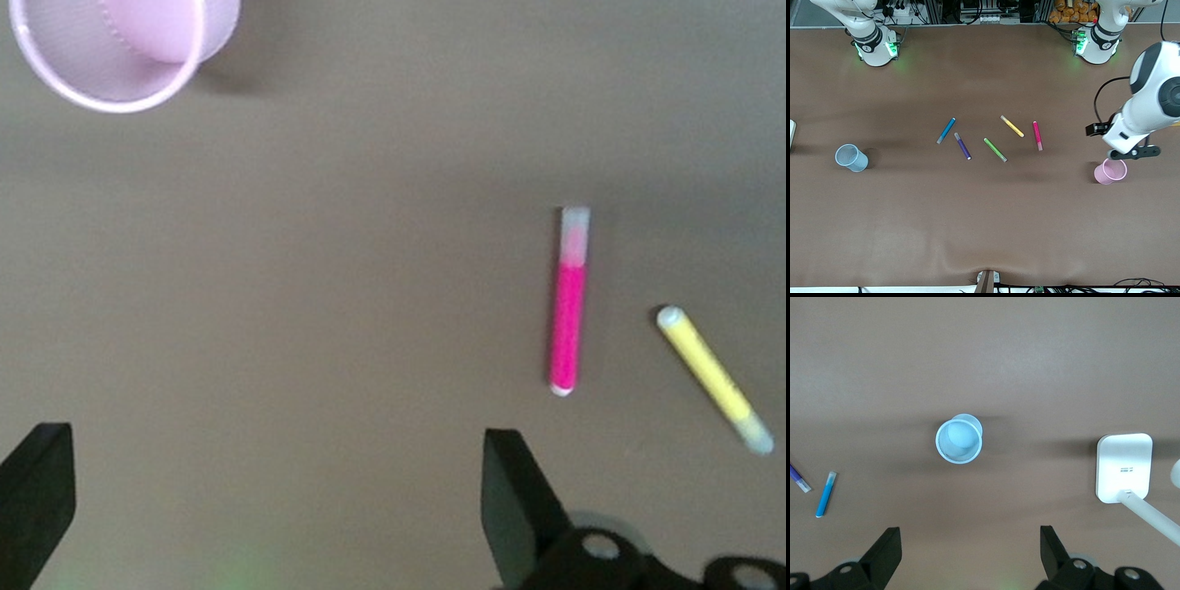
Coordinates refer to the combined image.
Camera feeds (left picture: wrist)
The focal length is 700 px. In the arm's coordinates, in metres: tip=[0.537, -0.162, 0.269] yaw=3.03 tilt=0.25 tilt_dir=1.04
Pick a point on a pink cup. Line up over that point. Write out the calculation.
Pink cup: pixel (119, 6)
Where the gripper would land: (351, 165)
Offset right in the image ≈ -0.132 m
Offset up in the image ≈ 0.098 m
Image right, in the arm's axes = (cos(yaw), sin(yaw)) = (cos(3.03), sin(3.03)) = (-0.994, 0.111)
Image up, in the arm's axes = (-sin(yaw), cos(yaw)) = (-0.111, -0.994)
Move = offset right × image right + offset up × image up = -0.132 × (-0.994, 0.111) + 0.098 × (-0.111, -0.994) = (0.120, -0.112) m
Goal = tip + move = (0.537, -0.162) + (0.120, -0.112) = (0.657, -0.274) m
Length of the move = √(0.120² + (-0.112)²) = 0.164 m
Lined up to begin with (within 0.02 m)? 0.164 ≥ 0.02, so no
